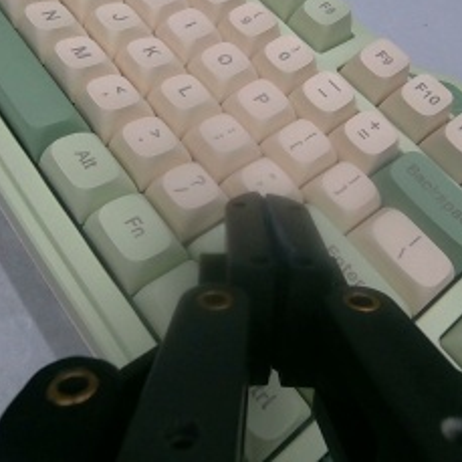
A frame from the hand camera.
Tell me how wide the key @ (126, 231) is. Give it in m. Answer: I'd say 0.017 m.
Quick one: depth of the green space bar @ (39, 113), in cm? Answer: Roughly 11.9 cm.
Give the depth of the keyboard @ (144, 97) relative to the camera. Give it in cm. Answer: About 13.4 cm from the camera.
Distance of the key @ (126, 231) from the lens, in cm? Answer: It's 10.6 cm away.
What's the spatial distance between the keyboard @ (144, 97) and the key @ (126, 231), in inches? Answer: Estimated: 1.9 in.
